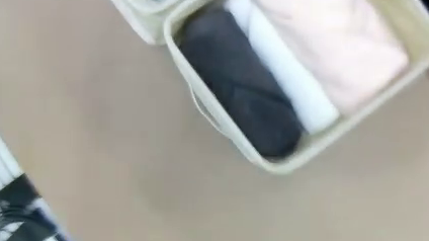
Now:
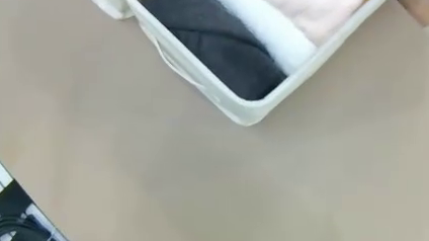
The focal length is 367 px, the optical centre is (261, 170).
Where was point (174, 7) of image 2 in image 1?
[212, 54]
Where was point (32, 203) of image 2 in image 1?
[40, 197]
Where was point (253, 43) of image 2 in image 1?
[281, 98]
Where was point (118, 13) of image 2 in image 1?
[152, 40]
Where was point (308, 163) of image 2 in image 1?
[310, 206]
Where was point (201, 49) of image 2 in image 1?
[233, 100]
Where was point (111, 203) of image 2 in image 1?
[126, 220]
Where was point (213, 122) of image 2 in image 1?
[231, 159]
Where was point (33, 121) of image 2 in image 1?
[56, 131]
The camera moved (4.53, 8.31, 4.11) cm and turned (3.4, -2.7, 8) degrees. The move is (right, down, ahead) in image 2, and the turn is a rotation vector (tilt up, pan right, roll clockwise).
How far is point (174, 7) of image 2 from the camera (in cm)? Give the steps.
Same point in image 1: (212, 54)
Lens distortion: too large to triangulate
Depth by eye ≈ 38.6 cm
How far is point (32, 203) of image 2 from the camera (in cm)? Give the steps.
Same point in image 1: (40, 197)
Lens distortion: too large to triangulate
Depth by eye ≈ 58.4 cm
